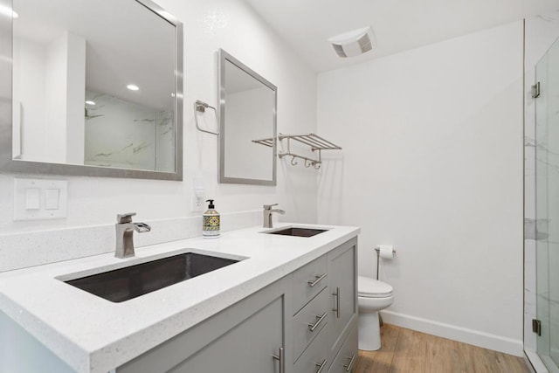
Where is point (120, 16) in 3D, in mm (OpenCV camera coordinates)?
(-614, -660, 1063)

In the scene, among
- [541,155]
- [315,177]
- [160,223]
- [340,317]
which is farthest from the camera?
[315,177]

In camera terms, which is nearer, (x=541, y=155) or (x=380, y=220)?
(x=541, y=155)

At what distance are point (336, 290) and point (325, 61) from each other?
208 cm

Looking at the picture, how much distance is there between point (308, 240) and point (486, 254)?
164cm

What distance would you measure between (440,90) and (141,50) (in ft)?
7.16

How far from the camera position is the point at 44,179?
833 millimetres

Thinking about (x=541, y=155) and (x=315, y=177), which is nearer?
(x=541, y=155)

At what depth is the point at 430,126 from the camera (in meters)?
2.26

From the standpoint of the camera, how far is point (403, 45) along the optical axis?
2.29 metres

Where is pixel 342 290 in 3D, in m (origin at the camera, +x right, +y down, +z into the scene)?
(0.34, 0.56, 1.47)

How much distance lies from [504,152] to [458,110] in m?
0.44

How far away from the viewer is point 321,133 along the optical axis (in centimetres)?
276

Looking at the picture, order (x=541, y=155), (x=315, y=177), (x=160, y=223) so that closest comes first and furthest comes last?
(x=160, y=223)
(x=541, y=155)
(x=315, y=177)

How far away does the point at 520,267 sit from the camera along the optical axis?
193cm

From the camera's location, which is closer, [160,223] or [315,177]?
[160,223]

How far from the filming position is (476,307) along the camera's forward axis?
2055 millimetres

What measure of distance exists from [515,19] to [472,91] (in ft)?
1.70

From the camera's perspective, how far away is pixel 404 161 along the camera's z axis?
92.7 inches

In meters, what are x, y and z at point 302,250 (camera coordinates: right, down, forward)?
(0.09, 0.24, 1.04)

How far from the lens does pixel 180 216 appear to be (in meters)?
1.25

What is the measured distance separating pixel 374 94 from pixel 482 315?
1961 mm

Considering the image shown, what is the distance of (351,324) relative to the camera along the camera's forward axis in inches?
63.6
